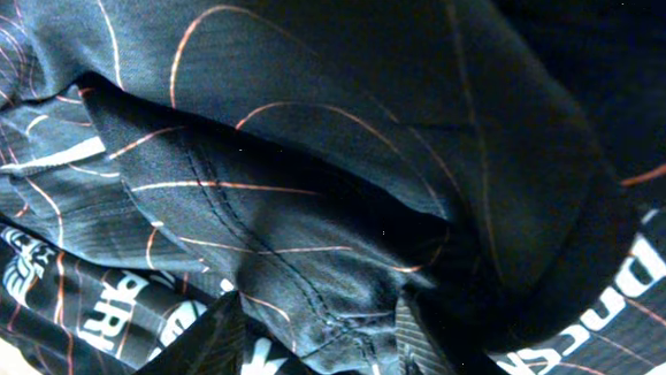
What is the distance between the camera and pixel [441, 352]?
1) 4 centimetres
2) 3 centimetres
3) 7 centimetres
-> 3) 7 centimetres
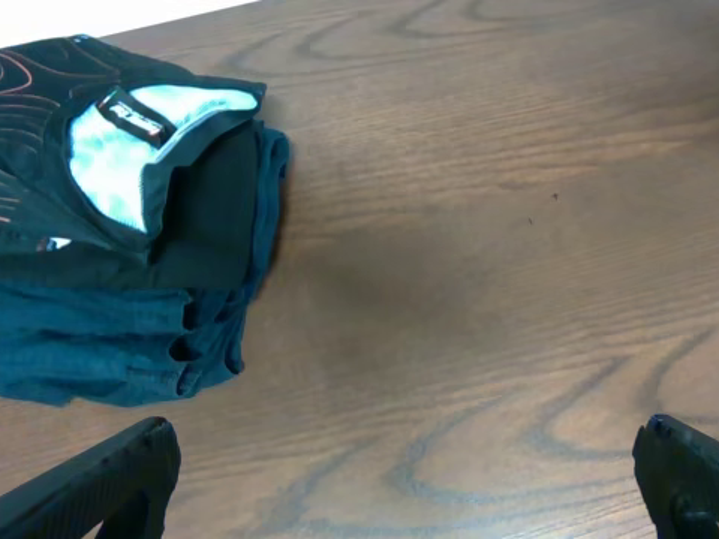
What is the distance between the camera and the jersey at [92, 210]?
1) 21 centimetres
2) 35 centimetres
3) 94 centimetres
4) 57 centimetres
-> 2) 35 centimetres
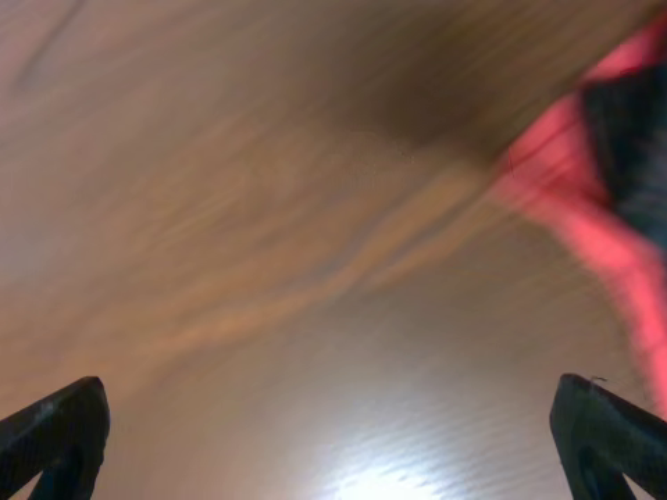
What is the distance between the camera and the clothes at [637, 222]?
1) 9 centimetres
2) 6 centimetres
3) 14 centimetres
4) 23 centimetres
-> 4) 23 centimetres
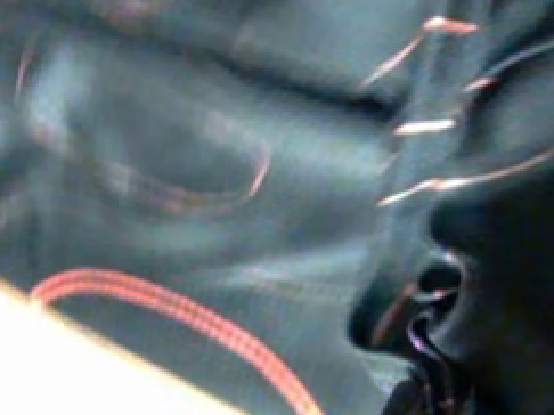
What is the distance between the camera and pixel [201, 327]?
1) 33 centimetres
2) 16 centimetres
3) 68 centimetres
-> 2) 16 centimetres
